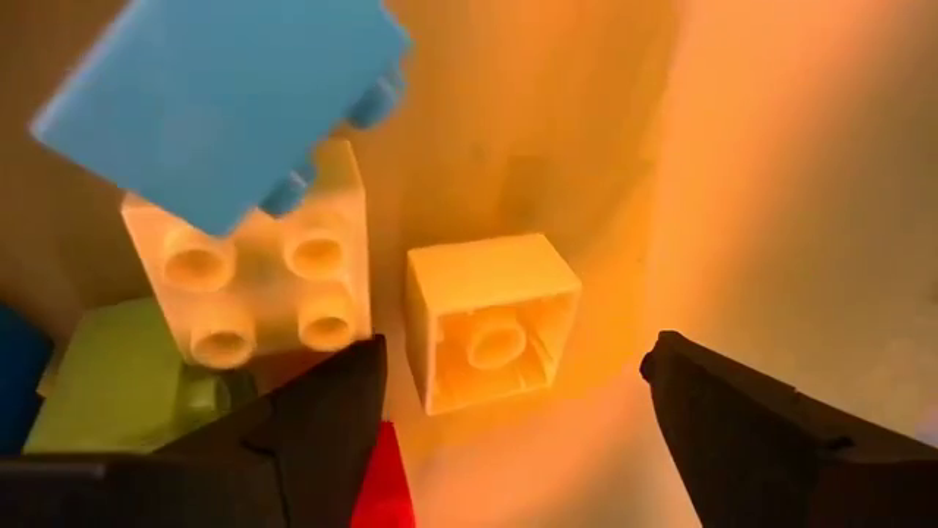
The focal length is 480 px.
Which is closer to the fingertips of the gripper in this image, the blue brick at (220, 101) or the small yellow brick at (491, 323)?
small yellow brick
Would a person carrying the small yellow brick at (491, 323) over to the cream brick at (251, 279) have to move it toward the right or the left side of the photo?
left
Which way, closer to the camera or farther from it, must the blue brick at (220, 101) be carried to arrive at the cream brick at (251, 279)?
farther
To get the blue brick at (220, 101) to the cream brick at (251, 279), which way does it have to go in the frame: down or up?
down
